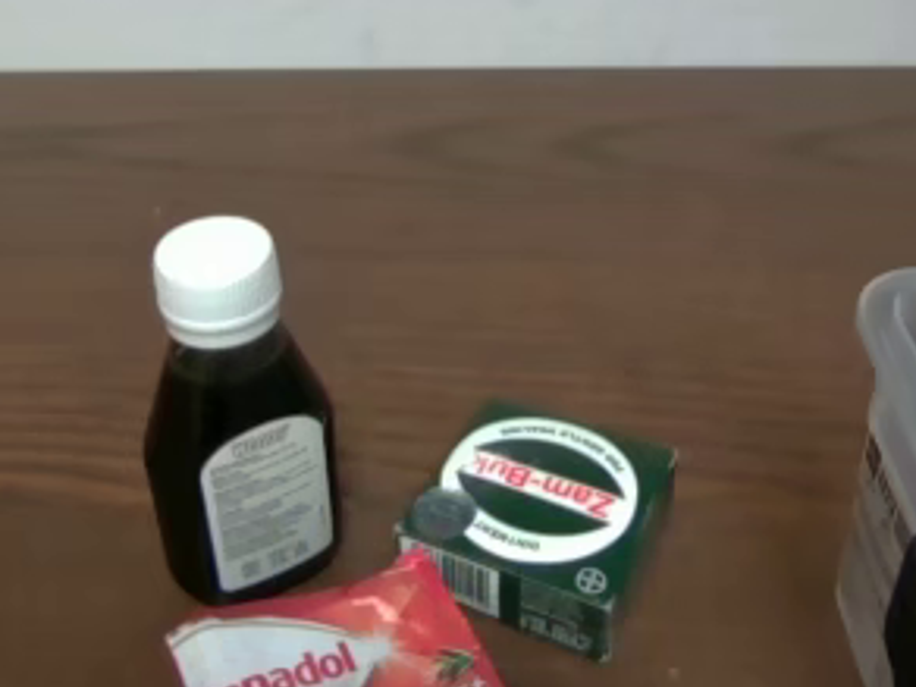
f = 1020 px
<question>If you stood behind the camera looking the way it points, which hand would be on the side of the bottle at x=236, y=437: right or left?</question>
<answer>left</answer>
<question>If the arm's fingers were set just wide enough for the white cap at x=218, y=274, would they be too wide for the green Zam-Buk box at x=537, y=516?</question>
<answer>no</answer>
